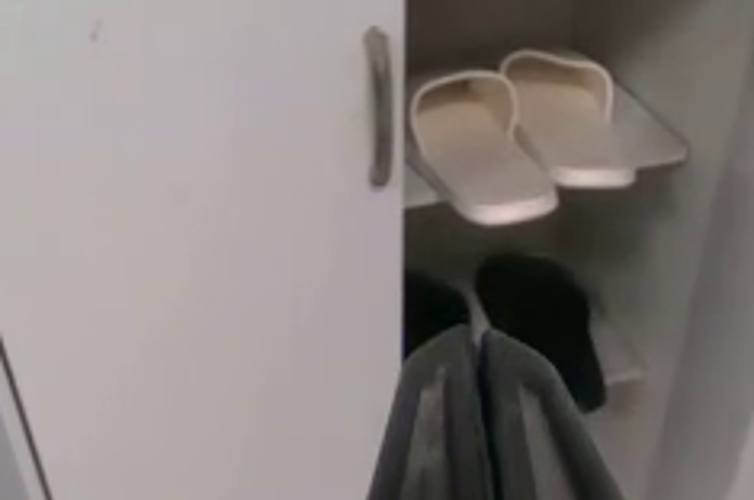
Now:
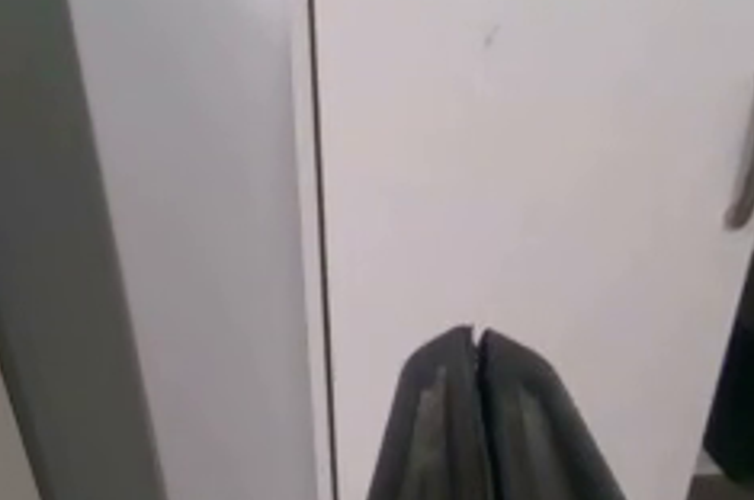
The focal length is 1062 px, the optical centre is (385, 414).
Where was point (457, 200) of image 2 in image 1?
[101, 197]
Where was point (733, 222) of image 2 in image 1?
[376, 182]
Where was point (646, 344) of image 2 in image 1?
[326, 311]
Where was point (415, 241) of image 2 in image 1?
[68, 245]
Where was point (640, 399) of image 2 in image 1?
[333, 364]
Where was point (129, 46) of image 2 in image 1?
out of view
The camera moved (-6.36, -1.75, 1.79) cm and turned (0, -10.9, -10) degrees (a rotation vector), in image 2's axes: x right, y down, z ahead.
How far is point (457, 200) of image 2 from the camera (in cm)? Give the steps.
Same point in image 1: (101, 197)
Lens distortion: small
With the camera's turn undone = (101, 197) rotated by (0, 10.9, 10) degrees = (349, 176)
Parallax in x = 349 − 457 = -108 px
Pixels from centre = 349 − 385 = -36 px
Depth = (focal length × move right − pixels from centre × move ahead) ÷ parallax = (1062 × (-6.36) − (-36) × 1.79) ÷ (-108) = (-6754.32 − (-64.44)) ÷ (-108) = -6689.88 ÷ (-108) = 61.9 cm
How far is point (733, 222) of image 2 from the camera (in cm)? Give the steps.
Same point in image 1: (376, 182)
Lens distortion: small
With the camera's turn undone = (376, 182) rotated by (0, 10.9, 10) degrees = (621, 197)
Parallax in x = 621 − 733 = -112 px
Pixels from centre = 621 − 385 = 236 px
Depth = (focal length × move right − pixels from centre × move ahead) ÷ parallax = (1062 × (-6.36) − 236 × 1.79) ÷ (-112) = (-6754.32 − 422.44) ÷ (-112) = -7176.76 ÷ (-112) = 64.1 cm
